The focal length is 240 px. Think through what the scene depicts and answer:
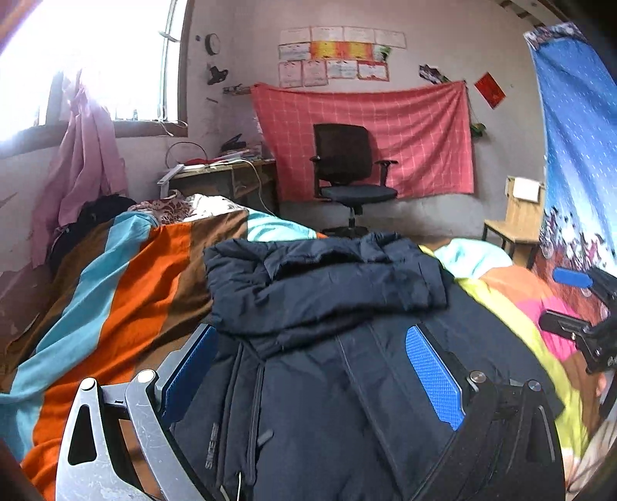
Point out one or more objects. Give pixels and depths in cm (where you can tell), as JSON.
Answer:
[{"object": "black office chair", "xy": [351, 180], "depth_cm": 173.8}, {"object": "dark navy padded jacket", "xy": [327, 308], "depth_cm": 32.9}, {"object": "blue curtain", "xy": [574, 154]}, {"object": "desk", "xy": [227, 177], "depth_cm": 87.5}, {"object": "striped bedspread", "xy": [127, 285], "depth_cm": 36.3}, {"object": "small wooden chair", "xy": [517, 216]}]

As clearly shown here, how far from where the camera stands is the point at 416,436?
6.59 inches

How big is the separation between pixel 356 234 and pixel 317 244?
1.262 m

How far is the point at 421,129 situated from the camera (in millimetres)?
1607

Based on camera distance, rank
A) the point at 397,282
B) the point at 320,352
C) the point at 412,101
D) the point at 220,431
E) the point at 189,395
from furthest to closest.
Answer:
the point at 412,101, the point at 397,282, the point at 320,352, the point at 220,431, the point at 189,395

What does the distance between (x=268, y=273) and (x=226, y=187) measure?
609mm

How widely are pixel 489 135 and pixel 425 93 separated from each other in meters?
0.760

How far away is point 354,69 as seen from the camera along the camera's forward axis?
4.824 feet

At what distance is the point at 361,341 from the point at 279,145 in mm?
1745

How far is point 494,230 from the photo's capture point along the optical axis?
1.017 metres

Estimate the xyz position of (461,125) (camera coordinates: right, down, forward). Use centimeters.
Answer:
(136.5, -118.9, 154.0)

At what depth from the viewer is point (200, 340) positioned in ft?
0.308

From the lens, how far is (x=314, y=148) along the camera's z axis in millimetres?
1719

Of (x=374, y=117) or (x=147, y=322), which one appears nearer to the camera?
(x=147, y=322)

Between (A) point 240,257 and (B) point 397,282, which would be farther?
(A) point 240,257

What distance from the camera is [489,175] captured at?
1.671m

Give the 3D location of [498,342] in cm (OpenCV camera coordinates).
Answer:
(28.2, 12.5, 25.1)

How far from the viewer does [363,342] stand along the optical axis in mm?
314
